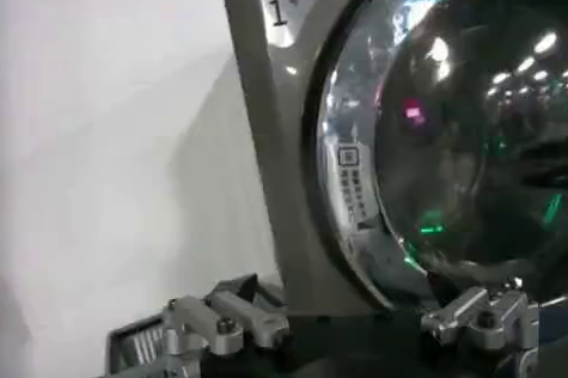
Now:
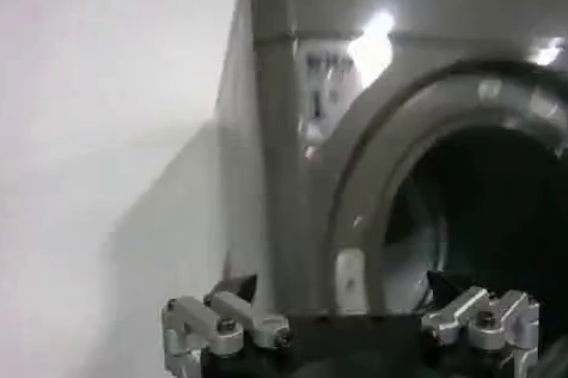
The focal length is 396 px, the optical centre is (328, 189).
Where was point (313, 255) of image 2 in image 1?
[291, 154]
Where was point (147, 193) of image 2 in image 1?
[196, 118]
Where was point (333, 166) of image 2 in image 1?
[300, 70]
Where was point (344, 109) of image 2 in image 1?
[306, 10]
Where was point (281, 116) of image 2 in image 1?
[247, 28]
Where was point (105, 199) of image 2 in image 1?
[162, 128]
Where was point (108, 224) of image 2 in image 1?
[168, 150]
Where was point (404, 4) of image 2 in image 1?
out of view
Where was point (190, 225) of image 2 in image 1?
[238, 143]
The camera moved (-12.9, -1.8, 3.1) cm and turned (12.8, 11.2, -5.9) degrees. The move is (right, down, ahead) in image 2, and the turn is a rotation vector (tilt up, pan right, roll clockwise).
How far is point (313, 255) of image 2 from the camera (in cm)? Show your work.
Match in image 1: (291, 154)
Lens distortion: small
Corrected for the turn = (291, 154) rotated by (-12.8, -11.2, 5.9) degrees = (209, 235)
Shift in x = 209 - 313 = -104 px
Pixels from centre = 209 - 328 = -119 px
Depth = (focal length * move right - pixels from centre * move ahead) / shift = (396 * (-12.9) - (-119) * 3.1) / (-104) = (-5108.4 - (-368.9)) / (-104) = -4739.5 / (-104) = 45.6 cm
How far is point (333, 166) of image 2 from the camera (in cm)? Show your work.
Match in image 1: (300, 70)
Lens distortion: small
Corrected for the turn = (300, 70) rotated by (-12.8, -11.2, 5.9) degrees = (231, 154)
Shift in x = 231 - 333 = -102 px
Pixels from centre = 231 - 328 = -97 px
Depth = (focal length * move right - pixels from centre * move ahead) / shift = (396 * (-12.9) - (-97) * 3.1) / (-102) = (-5108.4 - (-300.7)) / (-102) = -4807.7 / (-102) = 47.1 cm
